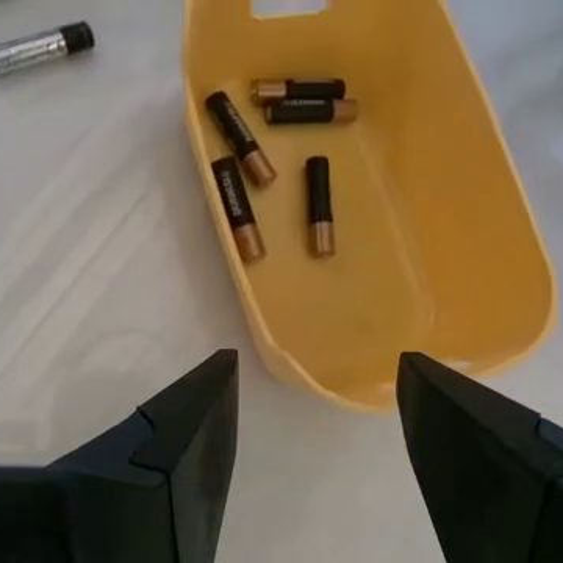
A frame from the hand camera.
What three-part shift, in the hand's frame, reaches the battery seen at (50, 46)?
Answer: Go 3.6 in left, 3.0 in up and 4.8 in forward.
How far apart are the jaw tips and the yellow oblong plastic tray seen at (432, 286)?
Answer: The gap is 5.3 in.
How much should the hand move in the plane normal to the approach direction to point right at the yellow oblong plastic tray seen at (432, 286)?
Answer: In the gripper's own frame, pointing the fingers straight at the yellow oblong plastic tray seen at (432, 286) calls for a shift of 2.6 in right and 0.8 in down.
